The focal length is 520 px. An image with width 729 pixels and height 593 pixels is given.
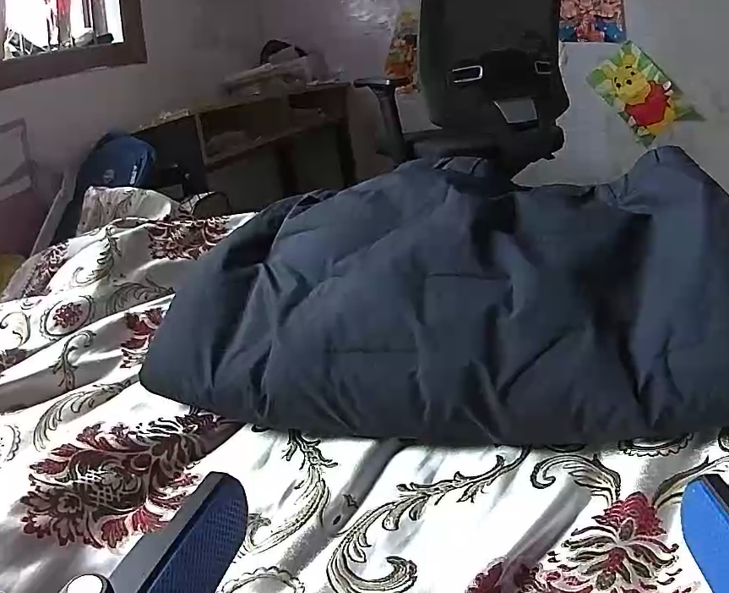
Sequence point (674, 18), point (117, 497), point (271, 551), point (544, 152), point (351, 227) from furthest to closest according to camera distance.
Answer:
point (674, 18) → point (544, 152) → point (351, 227) → point (117, 497) → point (271, 551)

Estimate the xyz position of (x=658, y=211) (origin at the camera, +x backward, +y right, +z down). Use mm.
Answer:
(-384, 245, -76)

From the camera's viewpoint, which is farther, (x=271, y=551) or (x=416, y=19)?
(x=416, y=19)

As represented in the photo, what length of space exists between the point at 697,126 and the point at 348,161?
149.3 cm

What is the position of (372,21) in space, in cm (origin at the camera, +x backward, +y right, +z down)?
(-195.5, -0.9, -114.4)

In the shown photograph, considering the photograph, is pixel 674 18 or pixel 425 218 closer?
pixel 425 218

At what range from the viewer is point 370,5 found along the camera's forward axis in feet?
6.316

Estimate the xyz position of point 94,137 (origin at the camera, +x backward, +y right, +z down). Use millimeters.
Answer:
(-1284, -784, -448)

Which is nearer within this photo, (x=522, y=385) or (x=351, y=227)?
(x=522, y=385)

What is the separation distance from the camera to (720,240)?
30.3 cm

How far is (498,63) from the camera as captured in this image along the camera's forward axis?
1194mm

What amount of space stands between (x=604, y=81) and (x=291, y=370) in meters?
1.934

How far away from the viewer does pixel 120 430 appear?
40.0 centimetres

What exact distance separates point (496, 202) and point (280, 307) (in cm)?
19.4

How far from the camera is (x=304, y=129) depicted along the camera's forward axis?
5.786 ft

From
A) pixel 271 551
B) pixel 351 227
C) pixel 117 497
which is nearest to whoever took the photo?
pixel 271 551

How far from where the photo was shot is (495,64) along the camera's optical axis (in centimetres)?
119.5

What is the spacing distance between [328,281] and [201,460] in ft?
0.601

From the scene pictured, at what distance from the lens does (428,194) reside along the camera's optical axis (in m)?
0.431

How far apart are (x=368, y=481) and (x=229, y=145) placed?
1198 millimetres

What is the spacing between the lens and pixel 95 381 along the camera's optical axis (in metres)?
0.538

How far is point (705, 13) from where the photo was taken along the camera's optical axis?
149.6 centimetres

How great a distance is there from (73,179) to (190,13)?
0.882m
